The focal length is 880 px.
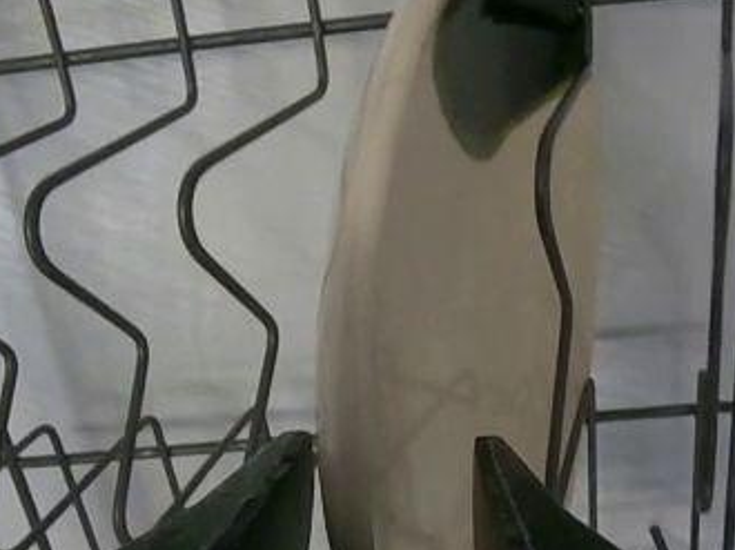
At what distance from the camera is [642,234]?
0.761ft

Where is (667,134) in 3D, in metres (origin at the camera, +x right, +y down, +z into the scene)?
(0.076, -0.036, 0.221)

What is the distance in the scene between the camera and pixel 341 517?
0.115 meters

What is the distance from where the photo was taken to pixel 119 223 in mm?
245

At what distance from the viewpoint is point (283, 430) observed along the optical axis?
10.37 inches

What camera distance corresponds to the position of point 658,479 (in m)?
0.261

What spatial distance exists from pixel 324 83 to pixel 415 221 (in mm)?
113

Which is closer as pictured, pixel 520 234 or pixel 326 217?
pixel 520 234

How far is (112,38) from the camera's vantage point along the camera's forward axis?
0.226 m

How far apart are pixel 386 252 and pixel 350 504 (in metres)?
0.033

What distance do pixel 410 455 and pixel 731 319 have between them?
0.486 feet

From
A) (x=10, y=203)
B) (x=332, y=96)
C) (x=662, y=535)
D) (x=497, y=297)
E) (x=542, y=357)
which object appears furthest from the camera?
(x=662, y=535)

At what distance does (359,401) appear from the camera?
10.9 centimetres

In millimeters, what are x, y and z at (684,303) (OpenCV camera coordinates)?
(88, 8, 238)

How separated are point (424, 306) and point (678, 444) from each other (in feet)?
0.530

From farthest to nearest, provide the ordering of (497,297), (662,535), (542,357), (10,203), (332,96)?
(662,535), (10,203), (332,96), (542,357), (497,297)

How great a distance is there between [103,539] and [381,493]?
20.2 centimetres

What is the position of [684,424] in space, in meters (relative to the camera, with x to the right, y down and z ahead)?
(0.095, 0.044, 0.252)

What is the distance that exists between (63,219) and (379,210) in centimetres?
16.2

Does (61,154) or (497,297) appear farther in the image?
(61,154)

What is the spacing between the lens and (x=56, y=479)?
0.927 feet

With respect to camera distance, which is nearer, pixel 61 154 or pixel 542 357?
pixel 542 357

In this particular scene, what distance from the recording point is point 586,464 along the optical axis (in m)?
0.259
